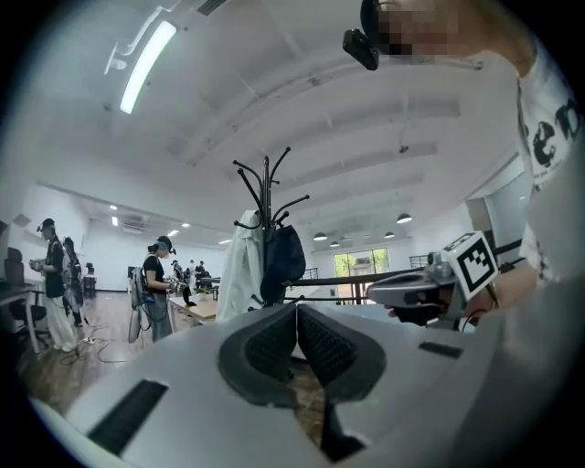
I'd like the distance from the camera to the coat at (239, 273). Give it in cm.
62 cm.
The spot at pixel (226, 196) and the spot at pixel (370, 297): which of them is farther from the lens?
The spot at pixel (226, 196).
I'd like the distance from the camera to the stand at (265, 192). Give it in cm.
61 cm.
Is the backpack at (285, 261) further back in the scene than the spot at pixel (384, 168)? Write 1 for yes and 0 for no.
0
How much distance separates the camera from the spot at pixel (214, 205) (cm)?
321 cm.
